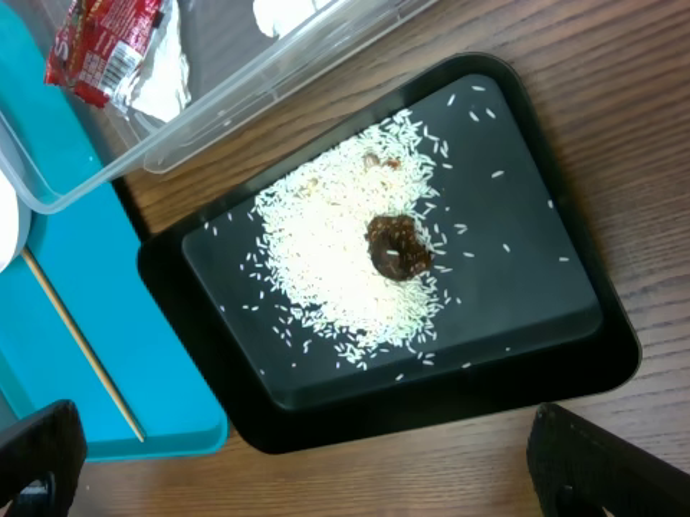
Q: Please identify which of pixel (2, 385) and pixel (569, 328) is nearest the camera.
[a] pixel (569, 328)
[b] pixel (2, 385)
A: a
Q: What is the depth value of pixel (643, 203)?
[a] 10.0 cm
[b] 15.9 cm
[c] 40.1 cm
[d] 25.2 cm
A: d
Q: Tell me which of pixel (633, 178) and pixel (298, 185) sits nearer to the lens.
[a] pixel (633, 178)
[b] pixel (298, 185)
A: a
Q: For this image, determine the depth of pixel (46, 75).
[a] 24.4 cm
[b] 2.9 cm
[c] 12.0 cm
[d] 5.9 cm
A: a
